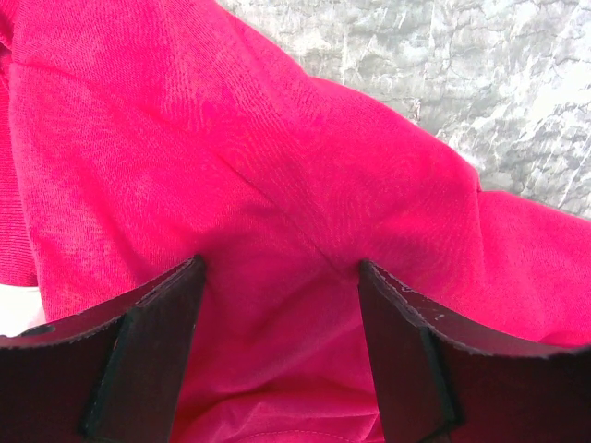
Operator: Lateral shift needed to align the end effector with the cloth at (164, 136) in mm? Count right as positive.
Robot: -44
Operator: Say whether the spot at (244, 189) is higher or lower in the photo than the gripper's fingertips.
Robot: higher
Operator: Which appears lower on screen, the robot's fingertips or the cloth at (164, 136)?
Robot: the robot's fingertips
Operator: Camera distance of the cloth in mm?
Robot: 139
